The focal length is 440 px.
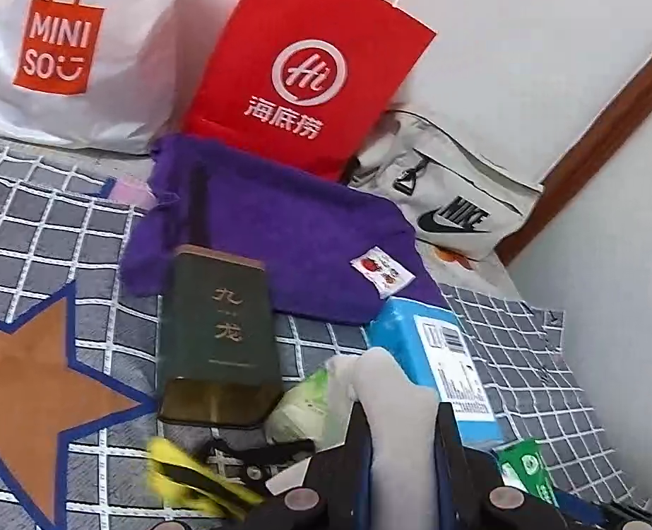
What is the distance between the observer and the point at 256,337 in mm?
296

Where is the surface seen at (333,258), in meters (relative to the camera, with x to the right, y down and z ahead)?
(0.009, -0.008, 0.516)

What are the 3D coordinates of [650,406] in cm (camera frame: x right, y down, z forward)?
(55.8, 24.0, 57.0)

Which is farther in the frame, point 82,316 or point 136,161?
point 136,161

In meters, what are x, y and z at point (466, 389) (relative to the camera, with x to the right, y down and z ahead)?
(0.128, 0.115, 0.374)

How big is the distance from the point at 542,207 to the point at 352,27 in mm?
615

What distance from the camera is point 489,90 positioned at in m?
0.67

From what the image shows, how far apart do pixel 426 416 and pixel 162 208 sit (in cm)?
32.6

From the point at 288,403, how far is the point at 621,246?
720 mm

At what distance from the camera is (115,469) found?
233 millimetres

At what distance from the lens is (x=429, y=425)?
10.6 centimetres

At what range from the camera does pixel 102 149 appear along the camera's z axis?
0.42 m

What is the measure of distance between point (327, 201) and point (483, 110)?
0.35 meters

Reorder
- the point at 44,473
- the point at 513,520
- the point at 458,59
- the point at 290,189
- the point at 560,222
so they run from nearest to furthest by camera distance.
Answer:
the point at 513,520
the point at 44,473
the point at 290,189
the point at 458,59
the point at 560,222

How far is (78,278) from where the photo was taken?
318mm

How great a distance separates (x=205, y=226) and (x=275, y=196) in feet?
0.41

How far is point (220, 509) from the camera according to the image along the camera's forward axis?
0.806 ft

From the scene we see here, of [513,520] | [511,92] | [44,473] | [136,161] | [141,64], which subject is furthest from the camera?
[511,92]

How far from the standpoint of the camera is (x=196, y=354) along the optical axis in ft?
0.86

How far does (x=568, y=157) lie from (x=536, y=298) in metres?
0.32

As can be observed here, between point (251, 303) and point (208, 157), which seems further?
point (208, 157)

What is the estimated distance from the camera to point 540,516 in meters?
0.06

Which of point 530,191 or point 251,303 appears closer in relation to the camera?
point 251,303
